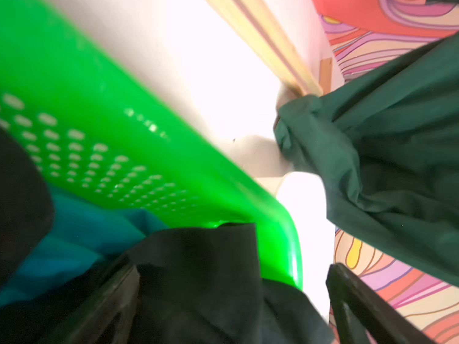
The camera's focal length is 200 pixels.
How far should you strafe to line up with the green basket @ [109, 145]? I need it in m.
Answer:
Left by 0.04 m.
